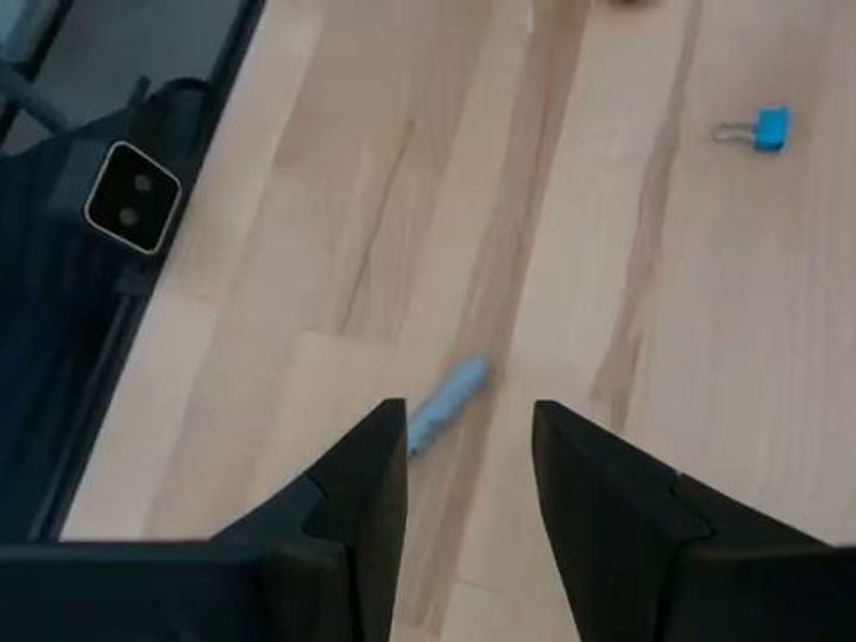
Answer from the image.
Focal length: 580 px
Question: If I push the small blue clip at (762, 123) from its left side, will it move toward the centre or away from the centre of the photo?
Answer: away from the centre

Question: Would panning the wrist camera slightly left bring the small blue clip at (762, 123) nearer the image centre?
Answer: no

